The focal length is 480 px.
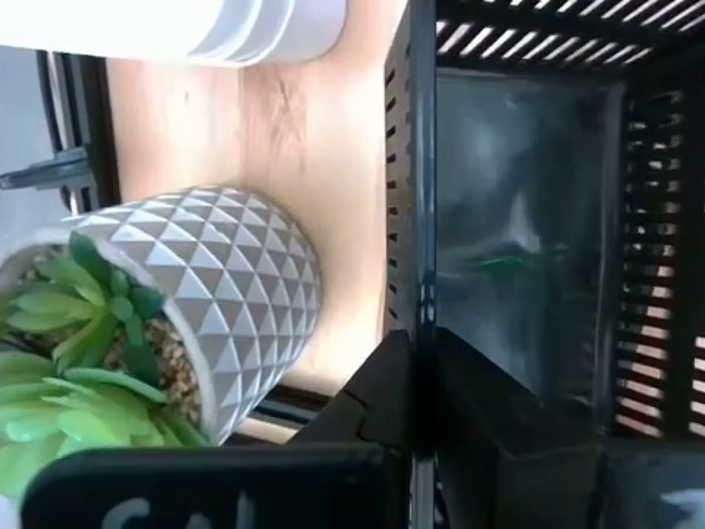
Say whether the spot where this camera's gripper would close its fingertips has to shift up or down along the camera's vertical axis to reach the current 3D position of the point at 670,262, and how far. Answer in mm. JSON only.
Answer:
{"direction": "up", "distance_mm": 21}

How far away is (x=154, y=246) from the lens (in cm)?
20.0

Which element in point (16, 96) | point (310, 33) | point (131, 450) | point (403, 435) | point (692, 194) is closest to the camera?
point (131, 450)

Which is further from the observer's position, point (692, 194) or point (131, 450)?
point (692, 194)

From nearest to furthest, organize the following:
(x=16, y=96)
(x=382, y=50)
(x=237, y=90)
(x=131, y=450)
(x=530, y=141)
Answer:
(x=131, y=450) < (x=530, y=141) < (x=382, y=50) < (x=237, y=90) < (x=16, y=96)

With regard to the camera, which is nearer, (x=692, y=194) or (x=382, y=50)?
(x=692, y=194)

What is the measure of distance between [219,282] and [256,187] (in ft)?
0.349

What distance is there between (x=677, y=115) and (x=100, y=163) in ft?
1.051

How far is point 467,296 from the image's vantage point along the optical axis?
202 mm

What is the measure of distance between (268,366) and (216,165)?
139mm

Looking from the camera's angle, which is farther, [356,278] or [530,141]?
[356,278]

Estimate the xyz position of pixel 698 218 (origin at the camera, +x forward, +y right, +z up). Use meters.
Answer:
(0.169, 0.127, 0.017)

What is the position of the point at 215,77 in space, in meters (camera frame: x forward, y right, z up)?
(0.287, -0.082, 0.112)

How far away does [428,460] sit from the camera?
93mm

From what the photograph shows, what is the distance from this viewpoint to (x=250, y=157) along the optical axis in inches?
11.64

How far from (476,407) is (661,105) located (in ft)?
0.589

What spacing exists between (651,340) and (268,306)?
0.171 metres

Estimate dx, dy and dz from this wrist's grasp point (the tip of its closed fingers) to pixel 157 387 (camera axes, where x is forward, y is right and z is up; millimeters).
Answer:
(87, -93, -30)

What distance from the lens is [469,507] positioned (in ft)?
0.229

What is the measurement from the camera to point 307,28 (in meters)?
0.215

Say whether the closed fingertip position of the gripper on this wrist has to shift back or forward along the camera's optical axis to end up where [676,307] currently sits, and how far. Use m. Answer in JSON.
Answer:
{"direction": "forward", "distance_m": 0.070}

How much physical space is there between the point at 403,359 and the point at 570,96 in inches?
6.51

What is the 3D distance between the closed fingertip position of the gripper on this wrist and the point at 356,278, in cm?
18.9

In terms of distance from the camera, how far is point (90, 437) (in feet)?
0.598

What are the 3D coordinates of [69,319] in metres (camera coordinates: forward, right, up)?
(0.186, -0.109, -0.021)

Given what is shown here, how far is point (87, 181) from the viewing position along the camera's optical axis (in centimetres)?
31.2

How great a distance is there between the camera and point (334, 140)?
0.903ft
